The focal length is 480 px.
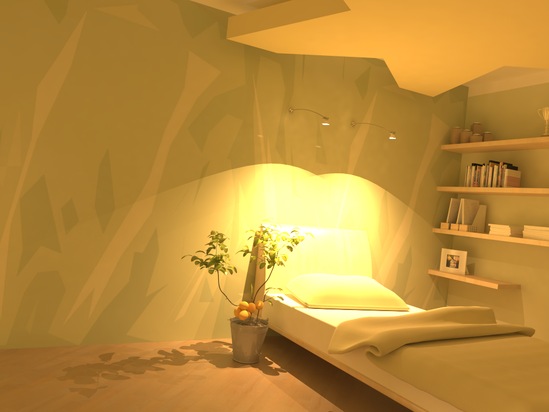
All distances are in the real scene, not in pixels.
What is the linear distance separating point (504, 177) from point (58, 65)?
3.50 metres

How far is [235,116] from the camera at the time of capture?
139 inches

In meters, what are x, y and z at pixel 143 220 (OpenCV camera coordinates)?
(-0.89, 0.10, 3.25)

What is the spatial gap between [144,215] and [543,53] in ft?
9.13

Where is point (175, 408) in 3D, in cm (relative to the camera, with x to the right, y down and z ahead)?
(-48, 99, 231)

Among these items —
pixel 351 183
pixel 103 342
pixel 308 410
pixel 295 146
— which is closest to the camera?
pixel 308 410

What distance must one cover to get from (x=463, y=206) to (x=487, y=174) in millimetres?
359

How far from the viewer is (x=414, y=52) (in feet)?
10.5

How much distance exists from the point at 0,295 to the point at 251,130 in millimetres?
1988

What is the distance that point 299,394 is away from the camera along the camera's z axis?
2646 millimetres

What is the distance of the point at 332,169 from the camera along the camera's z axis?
398cm

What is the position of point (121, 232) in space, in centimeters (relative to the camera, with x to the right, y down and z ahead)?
(-102, 17, 318)

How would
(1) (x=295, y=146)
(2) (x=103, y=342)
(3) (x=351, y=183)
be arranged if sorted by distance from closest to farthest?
(2) (x=103, y=342) → (1) (x=295, y=146) → (3) (x=351, y=183)

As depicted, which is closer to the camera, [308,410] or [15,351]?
[308,410]

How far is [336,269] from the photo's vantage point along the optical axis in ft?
12.5

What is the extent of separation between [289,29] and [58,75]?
4.83 ft

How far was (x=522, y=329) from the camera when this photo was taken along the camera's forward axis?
2.79 m

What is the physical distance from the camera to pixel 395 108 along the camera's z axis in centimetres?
428

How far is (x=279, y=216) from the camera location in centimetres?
376

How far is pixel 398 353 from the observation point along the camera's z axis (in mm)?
2212

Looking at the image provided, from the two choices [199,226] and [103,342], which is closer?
[103,342]

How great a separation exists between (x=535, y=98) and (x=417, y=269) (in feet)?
5.93

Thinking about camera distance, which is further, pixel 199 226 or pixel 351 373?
pixel 199 226
